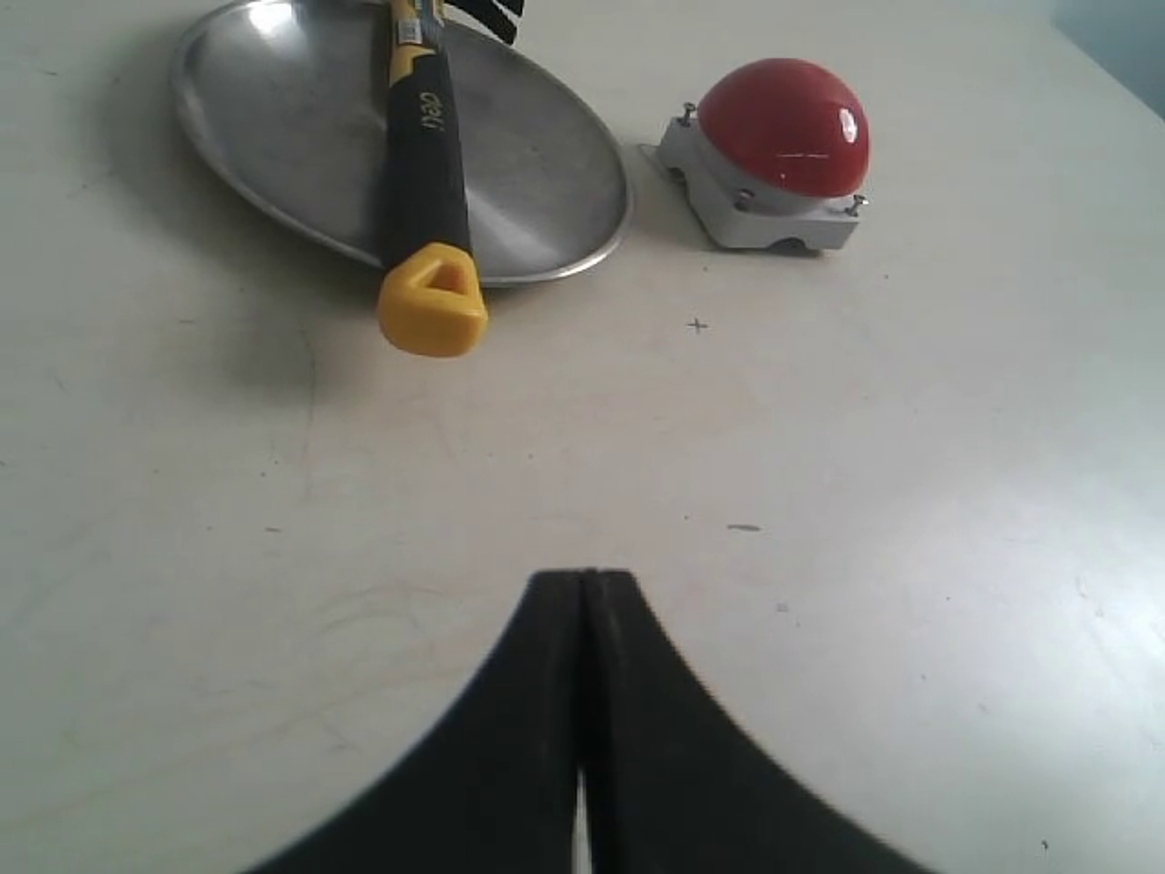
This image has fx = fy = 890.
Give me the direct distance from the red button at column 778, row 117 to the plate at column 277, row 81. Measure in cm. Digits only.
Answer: 21
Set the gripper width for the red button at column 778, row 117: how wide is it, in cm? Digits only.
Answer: 8
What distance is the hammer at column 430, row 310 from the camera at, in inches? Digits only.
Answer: 10
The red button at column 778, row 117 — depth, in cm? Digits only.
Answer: 40
